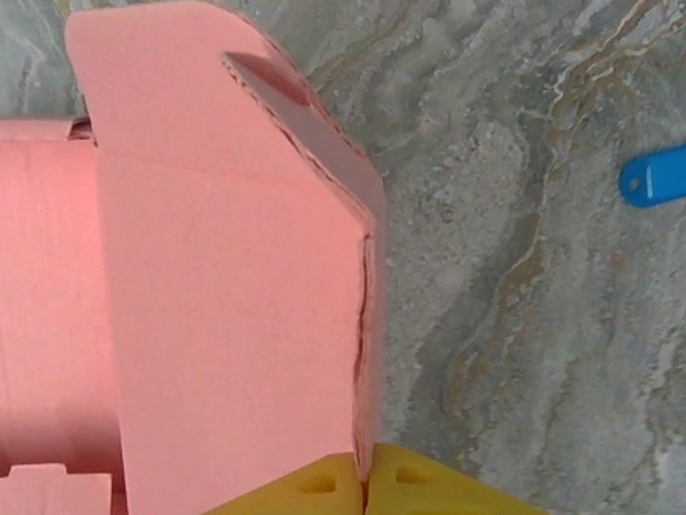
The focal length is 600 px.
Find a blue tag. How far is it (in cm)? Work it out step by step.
Position in the image: (665, 175)
Edges: (671, 147), (684, 196)
Span in pixels = √((684 − 671)² + (196 − 147)²) = 51 px
Real span ≈ 2.1 cm
Depth = focal length × real span ÷ span in pixels = 600 × 2.1 ÷ 51 = 24.7 cm
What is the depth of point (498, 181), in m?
0.241
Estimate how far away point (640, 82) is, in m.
0.241
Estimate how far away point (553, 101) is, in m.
0.237
